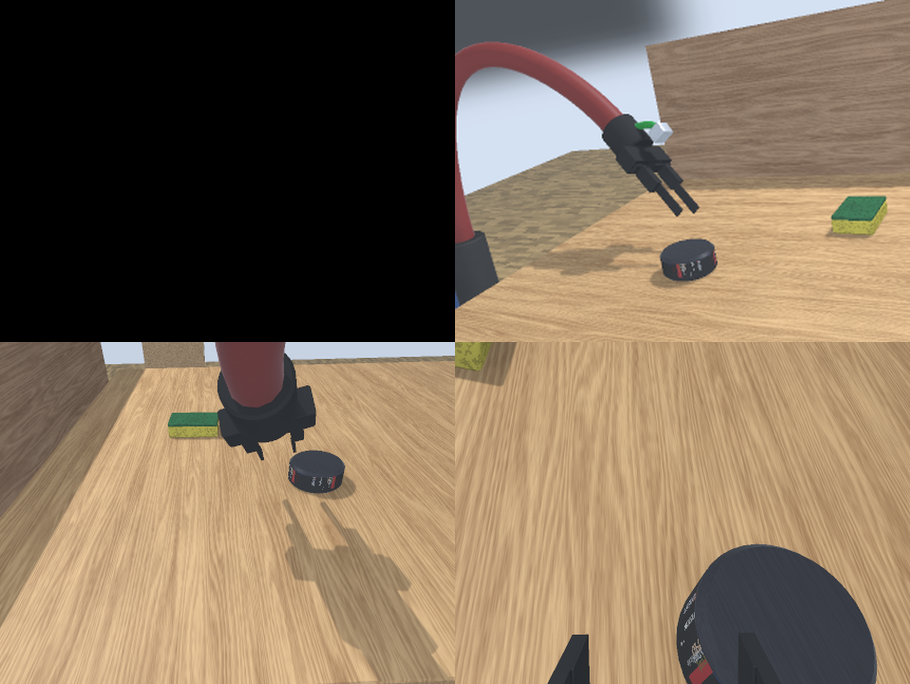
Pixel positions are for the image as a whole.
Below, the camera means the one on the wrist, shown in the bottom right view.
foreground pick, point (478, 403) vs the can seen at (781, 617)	can seen at (781, 617)
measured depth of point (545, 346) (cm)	31.2
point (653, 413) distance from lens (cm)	30.2
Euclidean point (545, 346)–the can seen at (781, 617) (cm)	25.1
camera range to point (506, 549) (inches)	8.0
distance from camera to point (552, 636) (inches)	7.3
